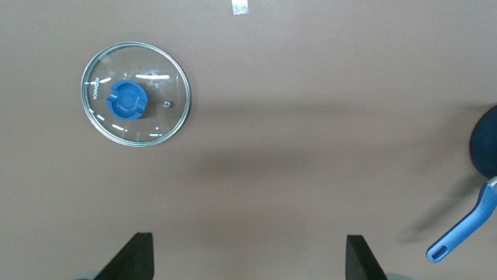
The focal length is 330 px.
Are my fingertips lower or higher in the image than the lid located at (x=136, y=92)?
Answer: lower
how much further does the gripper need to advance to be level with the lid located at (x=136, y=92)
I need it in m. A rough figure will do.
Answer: 0.35 m
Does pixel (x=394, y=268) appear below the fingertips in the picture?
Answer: yes
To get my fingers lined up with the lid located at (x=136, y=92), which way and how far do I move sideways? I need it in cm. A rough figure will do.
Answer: 20 cm left
